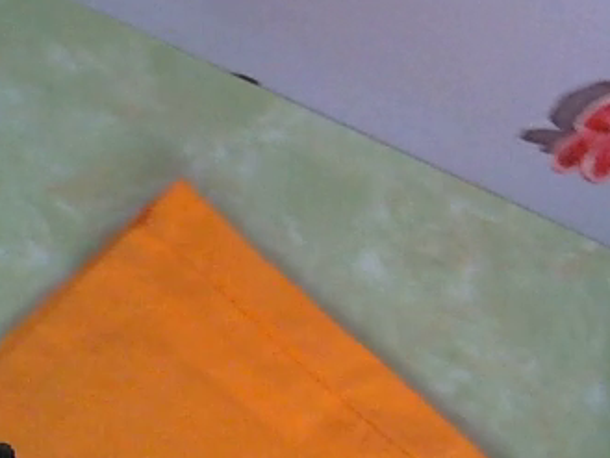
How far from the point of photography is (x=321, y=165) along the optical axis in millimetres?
441

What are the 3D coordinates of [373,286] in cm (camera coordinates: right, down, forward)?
(4.1, 3.4, 42.7)

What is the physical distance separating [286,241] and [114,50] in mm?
142

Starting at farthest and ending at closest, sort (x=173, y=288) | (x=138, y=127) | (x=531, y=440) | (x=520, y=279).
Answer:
(x=520, y=279)
(x=531, y=440)
(x=138, y=127)
(x=173, y=288)

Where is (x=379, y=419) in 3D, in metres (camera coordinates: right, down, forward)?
(0.039, 0.100, 0.382)

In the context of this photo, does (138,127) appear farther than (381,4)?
Yes

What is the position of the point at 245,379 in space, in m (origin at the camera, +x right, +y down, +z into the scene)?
(-0.029, 0.074, 0.364)

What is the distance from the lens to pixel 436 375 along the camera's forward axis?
0.426 meters

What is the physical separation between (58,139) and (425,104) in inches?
8.04

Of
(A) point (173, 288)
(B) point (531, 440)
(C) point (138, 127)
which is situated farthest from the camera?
(B) point (531, 440)

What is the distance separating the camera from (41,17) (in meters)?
0.395

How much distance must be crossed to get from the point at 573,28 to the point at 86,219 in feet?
0.856

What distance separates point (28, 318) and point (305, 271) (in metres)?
0.145

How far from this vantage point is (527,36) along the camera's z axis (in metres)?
0.365

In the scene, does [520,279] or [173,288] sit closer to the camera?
[173,288]

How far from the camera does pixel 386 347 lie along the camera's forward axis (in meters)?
0.418

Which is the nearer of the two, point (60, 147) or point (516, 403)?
point (60, 147)

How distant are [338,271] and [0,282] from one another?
0.176m

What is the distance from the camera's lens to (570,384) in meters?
0.467

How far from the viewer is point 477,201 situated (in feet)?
1.599

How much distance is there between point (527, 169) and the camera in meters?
0.464

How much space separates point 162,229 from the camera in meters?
0.371

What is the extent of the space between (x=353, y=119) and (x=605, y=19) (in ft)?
0.535
